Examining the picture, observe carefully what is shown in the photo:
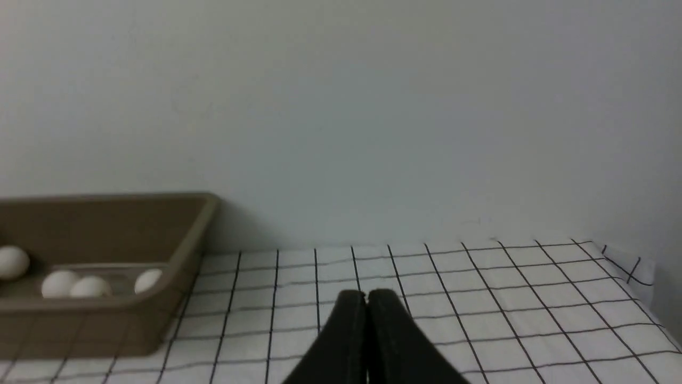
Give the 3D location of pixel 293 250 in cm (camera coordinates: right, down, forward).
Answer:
(-7.6, 6.6, 63.8)

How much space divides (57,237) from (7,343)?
184 mm

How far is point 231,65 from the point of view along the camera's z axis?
1.748ft

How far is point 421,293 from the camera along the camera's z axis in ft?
1.781

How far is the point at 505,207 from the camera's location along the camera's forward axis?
622 mm

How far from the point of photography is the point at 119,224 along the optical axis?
59.2 cm

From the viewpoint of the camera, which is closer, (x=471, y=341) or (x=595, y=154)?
(x=471, y=341)

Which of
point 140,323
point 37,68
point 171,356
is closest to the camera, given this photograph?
point 140,323

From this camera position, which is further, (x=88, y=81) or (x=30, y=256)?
(x=30, y=256)

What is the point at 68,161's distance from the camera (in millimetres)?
577

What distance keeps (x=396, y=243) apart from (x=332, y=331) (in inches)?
21.71

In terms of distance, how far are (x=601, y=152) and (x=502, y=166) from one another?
0.119 metres

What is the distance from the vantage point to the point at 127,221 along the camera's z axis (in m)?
0.591

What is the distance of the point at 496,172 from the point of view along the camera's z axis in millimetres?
599

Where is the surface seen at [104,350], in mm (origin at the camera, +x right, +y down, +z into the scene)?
(-228, 138, 450)

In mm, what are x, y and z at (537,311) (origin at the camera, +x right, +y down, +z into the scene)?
(195, 116, 510)

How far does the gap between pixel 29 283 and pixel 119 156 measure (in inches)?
7.37

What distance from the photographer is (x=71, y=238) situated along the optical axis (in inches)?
23.45

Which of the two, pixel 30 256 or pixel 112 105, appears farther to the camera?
pixel 30 256

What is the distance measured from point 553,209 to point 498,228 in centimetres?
7.3

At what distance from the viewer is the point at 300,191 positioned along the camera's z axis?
0.603 meters

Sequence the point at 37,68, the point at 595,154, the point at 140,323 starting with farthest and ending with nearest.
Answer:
1. the point at 595,154
2. the point at 37,68
3. the point at 140,323

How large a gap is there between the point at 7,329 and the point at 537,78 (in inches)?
23.02
